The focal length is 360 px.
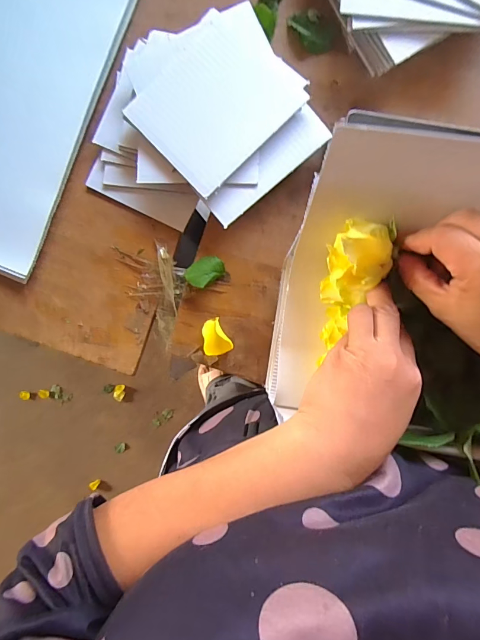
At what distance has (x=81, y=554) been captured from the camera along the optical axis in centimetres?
19.5

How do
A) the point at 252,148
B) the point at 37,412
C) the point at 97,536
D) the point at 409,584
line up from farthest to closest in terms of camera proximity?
the point at 37,412, the point at 252,148, the point at 97,536, the point at 409,584

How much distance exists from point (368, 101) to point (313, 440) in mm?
414

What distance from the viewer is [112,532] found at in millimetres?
202

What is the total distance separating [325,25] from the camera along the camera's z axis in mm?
446

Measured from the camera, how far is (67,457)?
1.209m

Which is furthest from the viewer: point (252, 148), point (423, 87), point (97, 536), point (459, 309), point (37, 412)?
point (37, 412)

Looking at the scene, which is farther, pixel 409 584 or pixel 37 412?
pixel 37 412

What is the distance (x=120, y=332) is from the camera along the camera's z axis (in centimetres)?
43.7

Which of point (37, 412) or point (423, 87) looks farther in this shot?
point (37, 412)

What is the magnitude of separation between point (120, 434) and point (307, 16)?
121.4cm

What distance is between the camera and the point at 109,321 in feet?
1.436

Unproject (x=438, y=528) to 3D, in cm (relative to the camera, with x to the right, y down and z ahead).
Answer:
(8.7, 9.3, 16.0)

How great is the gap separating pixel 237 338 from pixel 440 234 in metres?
0.253

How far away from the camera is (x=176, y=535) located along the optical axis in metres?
0.197

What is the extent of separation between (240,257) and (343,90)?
229mm

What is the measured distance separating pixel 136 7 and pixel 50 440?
4.082 feet

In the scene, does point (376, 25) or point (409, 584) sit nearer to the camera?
point (409, 584)

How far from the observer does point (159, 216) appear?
43.6 centimetres

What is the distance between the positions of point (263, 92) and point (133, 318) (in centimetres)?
29.7

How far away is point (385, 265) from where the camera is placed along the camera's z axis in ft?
0.827

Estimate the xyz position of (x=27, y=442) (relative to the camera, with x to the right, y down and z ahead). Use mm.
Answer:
(-785, 453, 1239)

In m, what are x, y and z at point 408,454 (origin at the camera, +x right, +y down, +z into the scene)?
(0.115, 0.094, 0.251)
